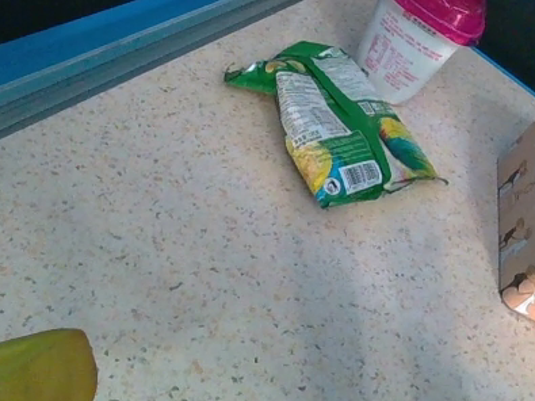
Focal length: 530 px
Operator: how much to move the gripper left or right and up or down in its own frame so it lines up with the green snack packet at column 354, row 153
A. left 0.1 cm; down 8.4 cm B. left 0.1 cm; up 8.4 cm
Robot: A. left 0.1 cm; down 8.4 cm
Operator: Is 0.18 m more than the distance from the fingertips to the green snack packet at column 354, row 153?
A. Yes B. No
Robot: B. No
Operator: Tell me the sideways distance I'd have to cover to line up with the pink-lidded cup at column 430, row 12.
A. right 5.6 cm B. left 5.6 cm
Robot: A. right 5.6 cm
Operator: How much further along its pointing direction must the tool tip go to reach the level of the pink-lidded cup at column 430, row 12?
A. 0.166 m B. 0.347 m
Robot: B. 0.347 m
